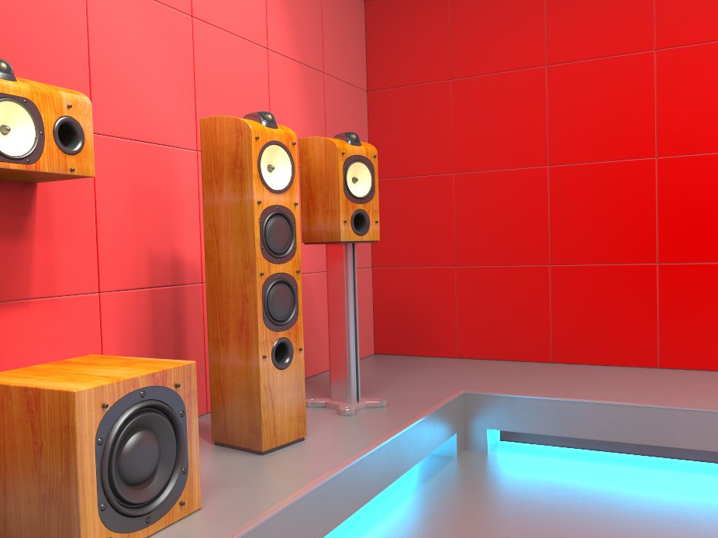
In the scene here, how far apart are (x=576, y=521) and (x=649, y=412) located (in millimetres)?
645

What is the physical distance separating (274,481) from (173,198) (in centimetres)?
113

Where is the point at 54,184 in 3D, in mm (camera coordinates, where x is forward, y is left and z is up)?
(2015, 895, 250)

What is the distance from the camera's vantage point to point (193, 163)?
101 inches

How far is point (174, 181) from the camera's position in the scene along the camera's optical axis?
247cm

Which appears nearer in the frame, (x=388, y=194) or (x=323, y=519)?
(x=323, y=519)

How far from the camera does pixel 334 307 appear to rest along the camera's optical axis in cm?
267

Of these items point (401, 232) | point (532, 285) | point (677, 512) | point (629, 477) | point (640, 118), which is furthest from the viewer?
point (401, 232)

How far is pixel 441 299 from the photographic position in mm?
3764

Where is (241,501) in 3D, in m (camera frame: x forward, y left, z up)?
(1.69, 0.29, -0.58)

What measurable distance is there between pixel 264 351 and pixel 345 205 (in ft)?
2.33

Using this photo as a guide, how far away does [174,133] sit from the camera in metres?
2.48

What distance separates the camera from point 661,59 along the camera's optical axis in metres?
3.23

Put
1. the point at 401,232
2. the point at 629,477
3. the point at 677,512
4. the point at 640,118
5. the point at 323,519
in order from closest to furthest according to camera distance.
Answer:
the point at 323,519 → the point at 677,512 → the point at 629,477 → the point at 640,118 → the point at 401,232

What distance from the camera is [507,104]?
11.7ft

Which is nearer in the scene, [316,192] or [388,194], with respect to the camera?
[316,192]

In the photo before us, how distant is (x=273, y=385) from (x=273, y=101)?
146 cm

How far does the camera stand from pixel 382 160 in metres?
3.89

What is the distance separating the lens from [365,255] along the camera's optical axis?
3870 mm

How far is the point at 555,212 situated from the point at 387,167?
0.97 metres

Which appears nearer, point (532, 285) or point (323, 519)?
point (323, 519)

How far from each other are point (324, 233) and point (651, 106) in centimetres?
177

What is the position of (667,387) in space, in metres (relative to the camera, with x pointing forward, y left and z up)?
(2.86, -1.28, -0.49)
